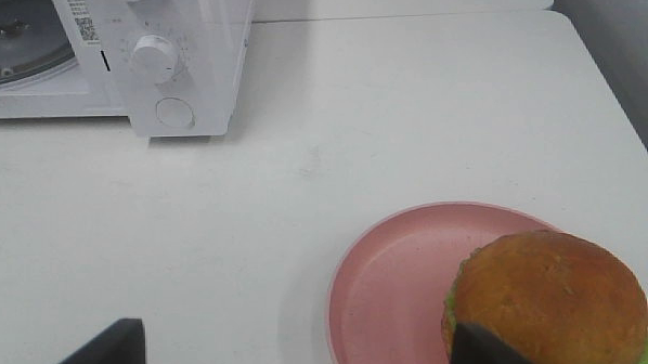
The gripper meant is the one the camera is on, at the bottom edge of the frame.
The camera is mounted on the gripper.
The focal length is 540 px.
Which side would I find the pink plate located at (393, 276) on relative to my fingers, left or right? From what I can see, right.
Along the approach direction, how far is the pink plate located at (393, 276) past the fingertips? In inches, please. That'd be 10.5 inches.
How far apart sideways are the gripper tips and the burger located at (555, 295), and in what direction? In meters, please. From here, 0.132 meters to the right.
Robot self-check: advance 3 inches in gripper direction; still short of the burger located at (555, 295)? Yes.
